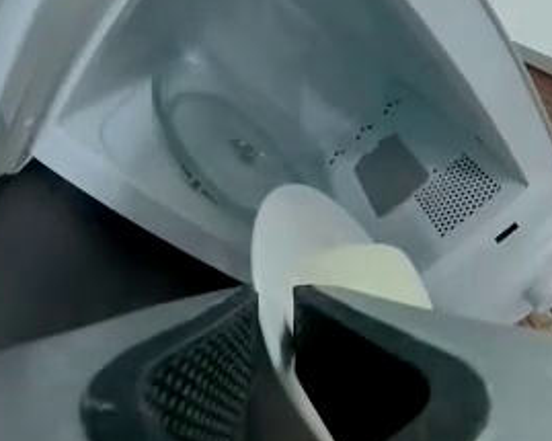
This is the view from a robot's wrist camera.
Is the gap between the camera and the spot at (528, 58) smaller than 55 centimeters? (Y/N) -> N
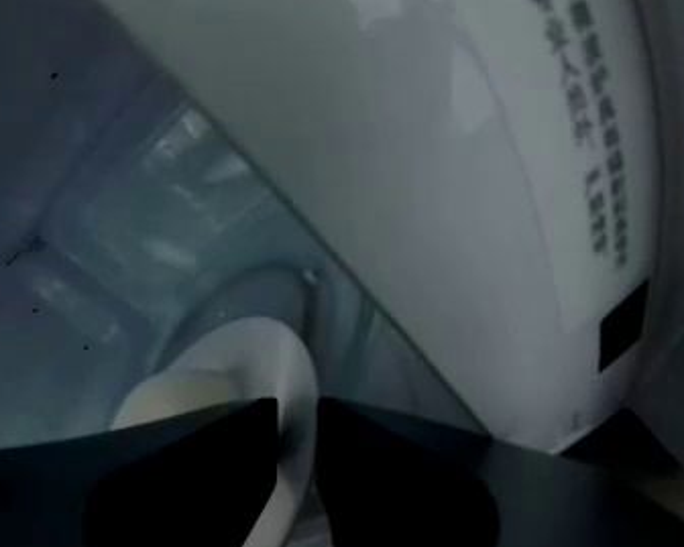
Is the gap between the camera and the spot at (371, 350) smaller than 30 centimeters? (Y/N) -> Y
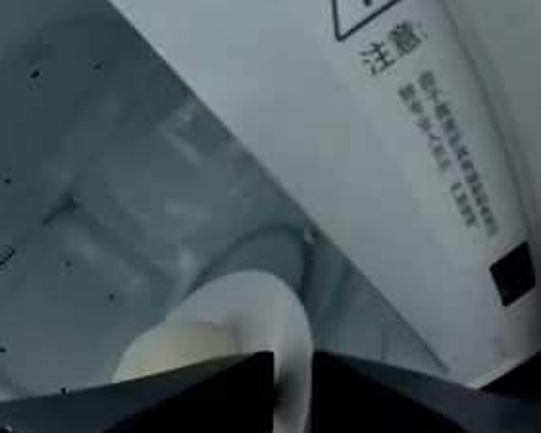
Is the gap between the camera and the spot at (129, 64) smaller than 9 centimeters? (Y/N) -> N
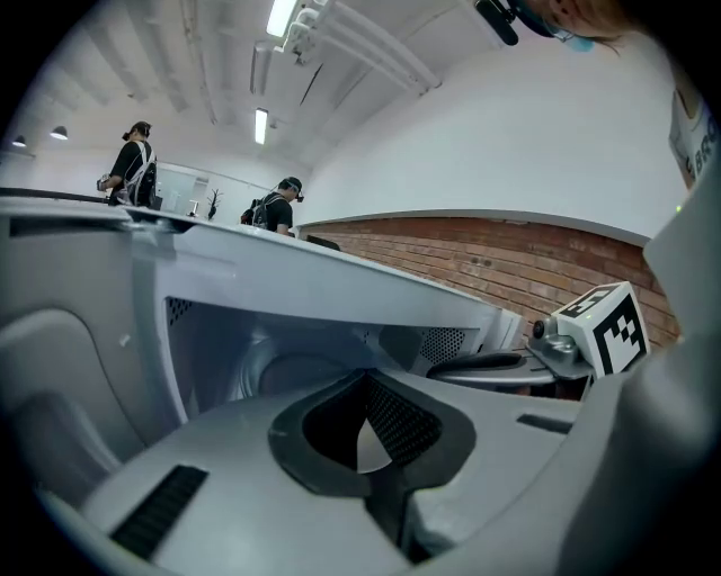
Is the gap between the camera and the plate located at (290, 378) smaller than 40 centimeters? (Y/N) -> Y
